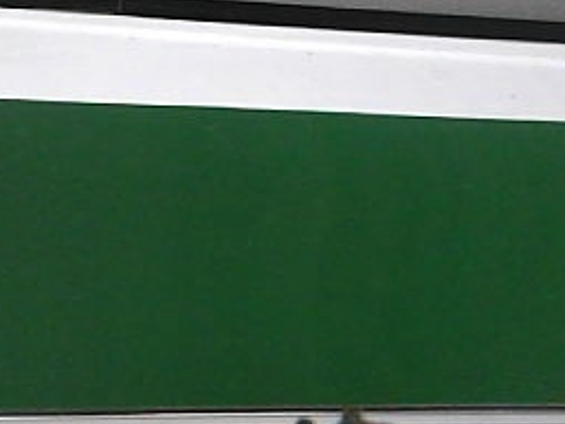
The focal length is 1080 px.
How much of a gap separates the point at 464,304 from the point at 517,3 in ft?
0.962

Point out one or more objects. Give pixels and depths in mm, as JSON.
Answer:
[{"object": "green belt", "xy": [190, 258], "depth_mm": 381}]

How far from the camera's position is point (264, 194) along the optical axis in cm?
40.9

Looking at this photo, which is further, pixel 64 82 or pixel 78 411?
pixel 64 82

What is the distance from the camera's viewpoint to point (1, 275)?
0.366 m

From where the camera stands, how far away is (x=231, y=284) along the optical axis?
14.76 inches

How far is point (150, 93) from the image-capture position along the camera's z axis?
55.4 centimetres

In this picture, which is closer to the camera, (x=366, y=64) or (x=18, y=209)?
(x=18, y=209)

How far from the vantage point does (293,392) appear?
13.55 inches

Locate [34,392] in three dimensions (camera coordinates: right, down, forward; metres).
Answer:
(-0.076, 0.056, 0.334)

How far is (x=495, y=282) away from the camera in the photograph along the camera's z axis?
1.277 feet

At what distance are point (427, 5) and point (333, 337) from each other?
308 millimetres

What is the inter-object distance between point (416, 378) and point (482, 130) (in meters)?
0.137

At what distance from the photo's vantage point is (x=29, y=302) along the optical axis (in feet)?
1.179

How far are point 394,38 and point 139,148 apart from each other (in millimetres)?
241

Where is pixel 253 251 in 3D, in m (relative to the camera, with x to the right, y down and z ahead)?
(-0.010, 0.014, 0.387)

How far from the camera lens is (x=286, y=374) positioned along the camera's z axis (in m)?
0.349

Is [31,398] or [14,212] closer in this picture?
[31,398]
